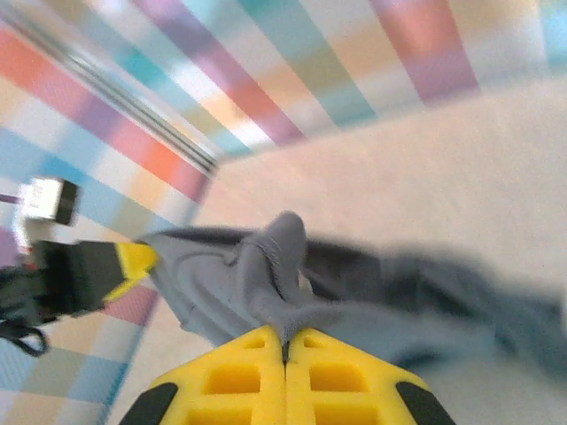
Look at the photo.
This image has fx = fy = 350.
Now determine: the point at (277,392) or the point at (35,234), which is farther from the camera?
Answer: the point at (35,234)
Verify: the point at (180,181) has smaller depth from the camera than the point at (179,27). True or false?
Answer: false
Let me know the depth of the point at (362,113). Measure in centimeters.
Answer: 66.3 cm
